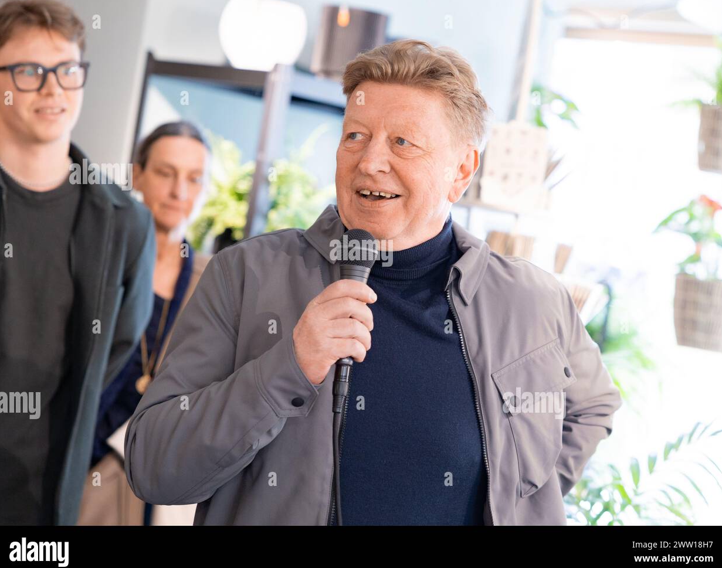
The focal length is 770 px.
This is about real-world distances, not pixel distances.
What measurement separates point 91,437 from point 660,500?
183 cm

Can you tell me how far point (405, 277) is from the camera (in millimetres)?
1344

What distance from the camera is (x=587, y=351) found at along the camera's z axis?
58.9 inches

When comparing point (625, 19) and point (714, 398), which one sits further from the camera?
point (625, 19)

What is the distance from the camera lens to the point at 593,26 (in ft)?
12.9

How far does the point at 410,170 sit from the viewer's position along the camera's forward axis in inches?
49.0

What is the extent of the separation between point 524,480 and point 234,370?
53 cm

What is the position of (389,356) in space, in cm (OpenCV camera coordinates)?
(5, 12, 125)

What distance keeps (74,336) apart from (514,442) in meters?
1.28

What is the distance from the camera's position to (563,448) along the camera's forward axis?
1554 mm

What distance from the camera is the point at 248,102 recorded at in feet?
11.1

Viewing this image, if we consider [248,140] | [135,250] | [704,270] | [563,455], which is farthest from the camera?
[248,140]

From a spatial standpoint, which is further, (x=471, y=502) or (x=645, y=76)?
(x=645, y=76)

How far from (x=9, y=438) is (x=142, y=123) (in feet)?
5.93

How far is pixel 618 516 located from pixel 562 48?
7.84 ft

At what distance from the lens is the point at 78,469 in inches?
82.2

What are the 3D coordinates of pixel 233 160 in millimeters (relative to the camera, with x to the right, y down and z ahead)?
(-572, -554, 3436)

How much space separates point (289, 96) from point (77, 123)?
39.6 inches

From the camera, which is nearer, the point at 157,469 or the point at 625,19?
the point at 157,469

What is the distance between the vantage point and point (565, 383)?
54.8 inches

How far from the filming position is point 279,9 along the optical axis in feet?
11.3

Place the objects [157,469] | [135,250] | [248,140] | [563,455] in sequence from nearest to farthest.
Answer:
[157,469] < [563,455] < [135,250] < [248,140]
